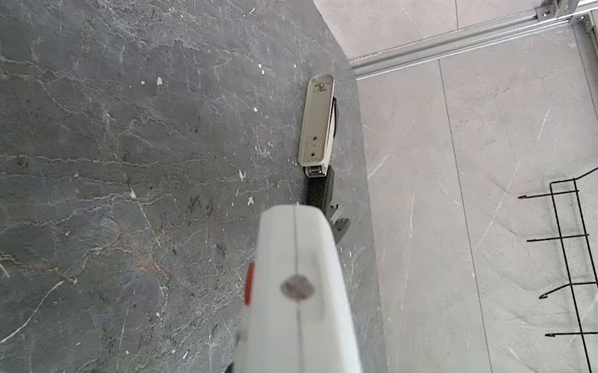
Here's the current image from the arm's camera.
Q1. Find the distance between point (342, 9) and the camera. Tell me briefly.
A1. Somewhere near 28.7 inches.

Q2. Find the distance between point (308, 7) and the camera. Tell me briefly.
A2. Somewhere near 24.2 inches.

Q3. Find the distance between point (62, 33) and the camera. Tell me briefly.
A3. Somewhere near 7.8 inches.

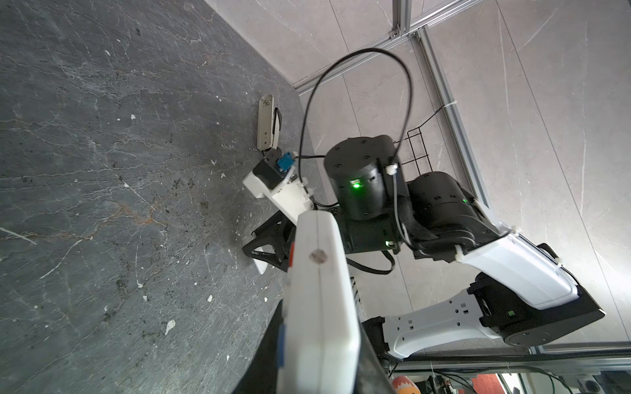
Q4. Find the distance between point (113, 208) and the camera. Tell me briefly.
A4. Somewhere near 8.3 inches.

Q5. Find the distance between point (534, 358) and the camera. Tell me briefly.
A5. Somewhere near 24.7 inches.

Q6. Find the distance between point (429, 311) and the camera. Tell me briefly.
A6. Somewhere near 16.3 inches.

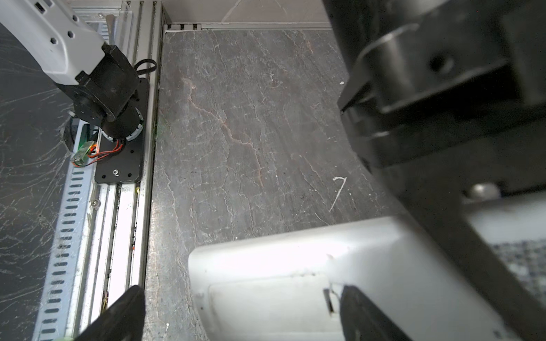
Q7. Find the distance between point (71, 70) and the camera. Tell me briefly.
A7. Somewhere near 8.9 inches.

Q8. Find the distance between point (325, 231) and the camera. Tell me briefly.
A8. Somewhere near 4.2 inches.

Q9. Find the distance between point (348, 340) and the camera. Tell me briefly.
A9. Somewhere near 3.8 inches.

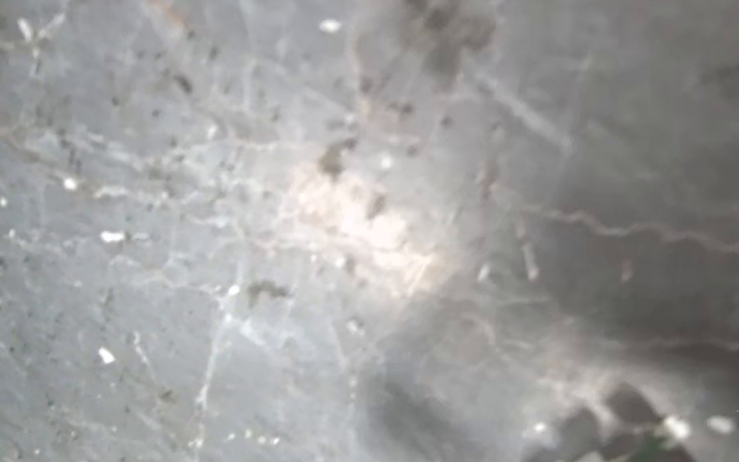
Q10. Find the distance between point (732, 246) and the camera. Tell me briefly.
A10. Somewhere near 3.0 inches.

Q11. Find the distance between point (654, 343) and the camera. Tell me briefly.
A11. Somewhere near 3.4 inches.

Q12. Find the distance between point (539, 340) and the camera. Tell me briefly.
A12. Somewhere near 3.7 inches.

